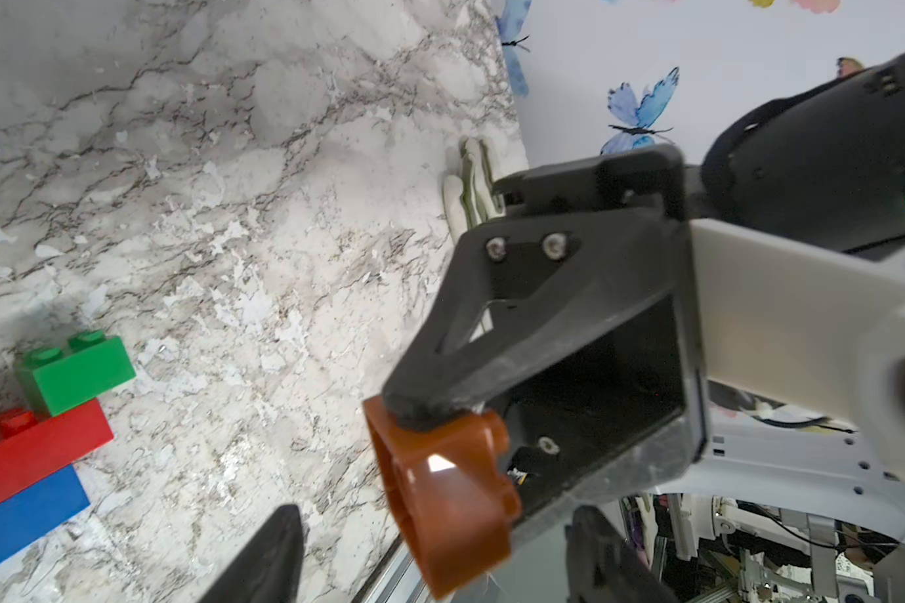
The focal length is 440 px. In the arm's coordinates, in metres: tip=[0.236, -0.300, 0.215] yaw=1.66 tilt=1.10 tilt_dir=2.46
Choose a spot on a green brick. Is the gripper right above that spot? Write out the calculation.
Green brick: at (62, 380)
Where the gripper would land: (434, 522)
Gap right in the image: about -0.025 m
Gap up in the image: about 0.029 m
Image right, in the arm's axes = (cos(yaw), sin(yaw)) = (cos(1.66), sin(1.66)) = (-0.089, 0.996)
Image up, in the arm's axes = (-sin(yaw), cos(yaw)) = (-0.996, -0.089)
Move = gap right * image right + gap up * image up = -0.025 * (-0.089, 0.996) + 0.029 * (-0.996, -0.089) = (-0.027, -0.027) m
Goal = tip + move = (0.236, -0.300) + (-0.027, -0.027) = (0.209, -0.327) m
Distance to move = sqrt((-0.027)^2 + (-0.027)^2) = 0.038 m
Lined up (within 0.02 m)? 0.038 >= 0.02, so no
